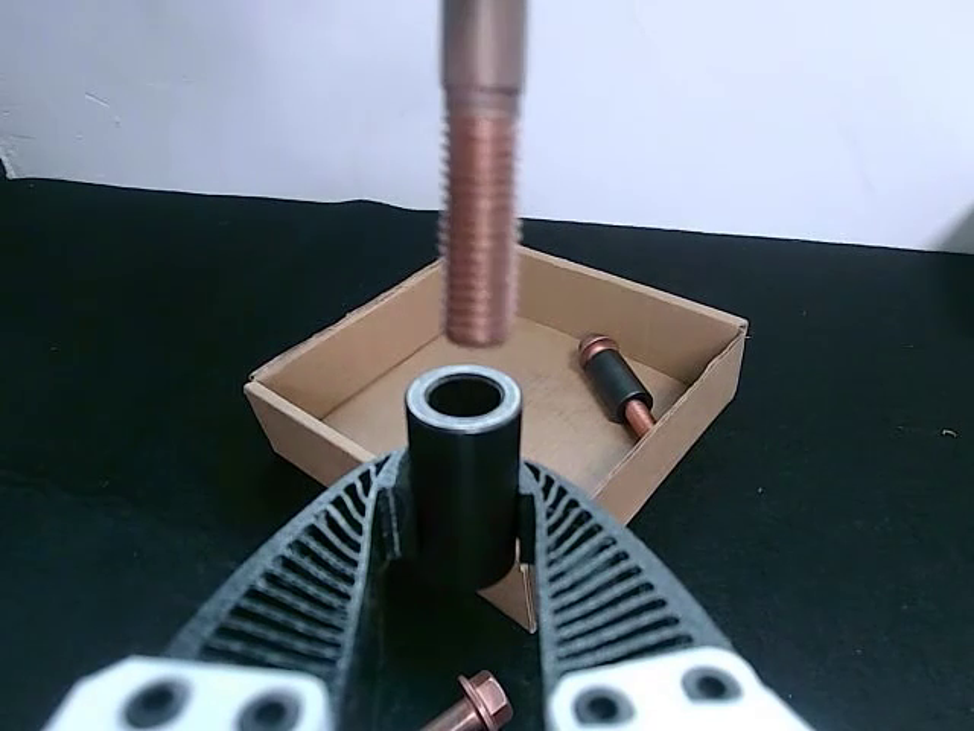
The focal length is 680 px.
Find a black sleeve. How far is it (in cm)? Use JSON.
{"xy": [460, 459], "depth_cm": 10.9}
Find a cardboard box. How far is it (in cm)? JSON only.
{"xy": [677, 343], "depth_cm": 36.7}
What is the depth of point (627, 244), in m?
0.506
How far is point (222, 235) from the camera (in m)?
0.523
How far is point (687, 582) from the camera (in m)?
0.270
